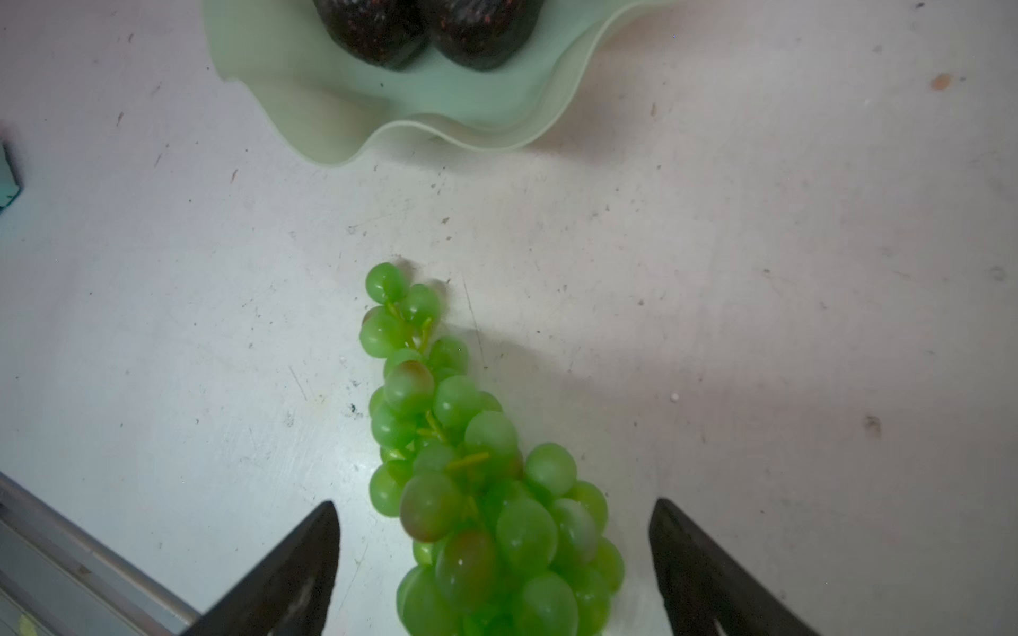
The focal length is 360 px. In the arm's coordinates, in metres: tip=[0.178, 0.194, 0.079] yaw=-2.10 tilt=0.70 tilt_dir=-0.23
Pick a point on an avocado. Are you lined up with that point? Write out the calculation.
Avocado: at (479, 32)
Going straight down, the gripper lands at: (522, 467)
Offset right in the picture ≈ -0.009 m
Offset up in the picture ≈ 0.179 m
Picture right, in the arm's axes = (cos(yaw), sin(yaw)) = (cos(-2.10), sin(-2.10)) = (-0.505, -0.863)
Picture up, in the arm's axes = (-sin(yaw), cos(yaw)) = (0.863, -0.505)
Move = offset right * picture right + offset up * picture up = -0.009 * (-0.505, -0.863) + 0.179 * (0.863, -0.505) = (0.159, -0.083) m
Goal = tip + move = (0.178, 0.194) + (0.159, -0.083) = (0.337, 0.111) m
Distance to move = sqrt(0.159^2 + (-0.083)^2) = 0.179 m
Lined up (within 0.02 m)? 0.179 >= 0.02, so no
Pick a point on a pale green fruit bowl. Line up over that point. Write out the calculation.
Pale green fruit bowl: at (252, 41)
Going straight down, the gripper lands at: (522, 467)
Offset right in the picture ≈ -0.116 m
Offset up in the picture ≈ 0.185 m
Picture right, in the arm's axes = (cos(yaw), sin(yaw)) = (cos(-2.10), sin(-2.10)) = (-0.505, -0.863)
Picture up, in the arm's axes = (-sin(yaw), cos(yaw)) = (0.863, -0.505)
Move = offset right * picture right + offset up * picture up = -0.116 * (-0.505, -0.863) + 0.185 * (0.863, -0.505) = (0.218, 0.007) m
Goal = tip + move = (0.178, 0.194) + (0.218, 0.007) = (0.396, 0.201) m
Distance to move = sqrt(0.218^2 + 0.007^2) = 0.218 m
Lined up to begin with (within 0.02 m)? 0.218 >= 0.02, so no
